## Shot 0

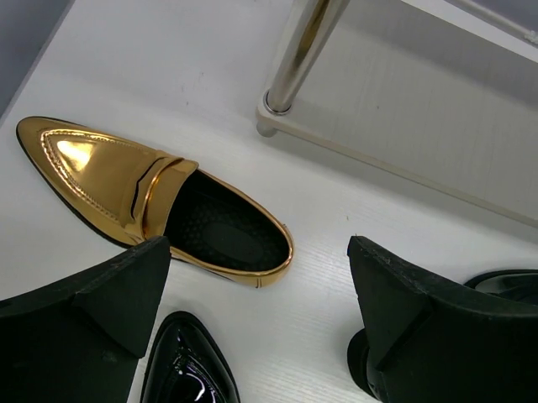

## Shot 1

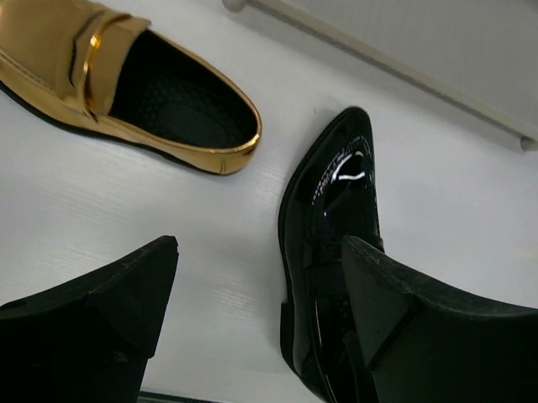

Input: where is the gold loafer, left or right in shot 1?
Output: Left
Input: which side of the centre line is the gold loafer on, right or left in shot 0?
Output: Left
